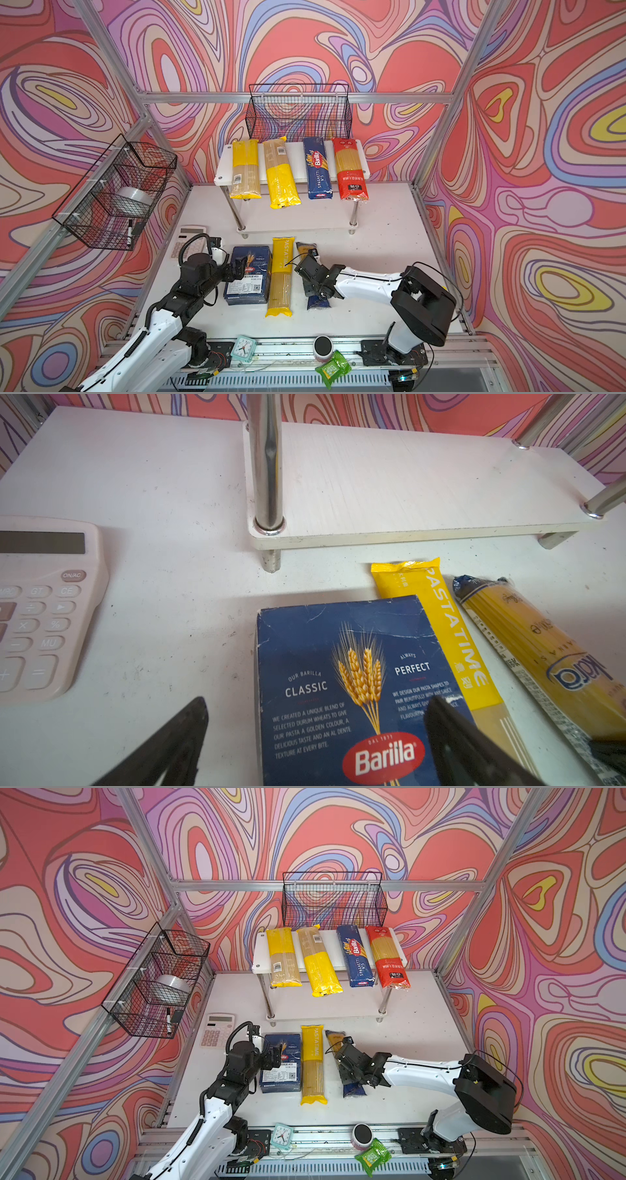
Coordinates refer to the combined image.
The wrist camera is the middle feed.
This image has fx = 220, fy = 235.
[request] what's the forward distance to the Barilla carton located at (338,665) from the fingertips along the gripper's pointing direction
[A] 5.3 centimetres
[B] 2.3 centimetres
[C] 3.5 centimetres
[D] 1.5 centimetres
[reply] [A]
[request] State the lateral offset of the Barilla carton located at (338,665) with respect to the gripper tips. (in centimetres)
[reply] 1.8 centimetres right
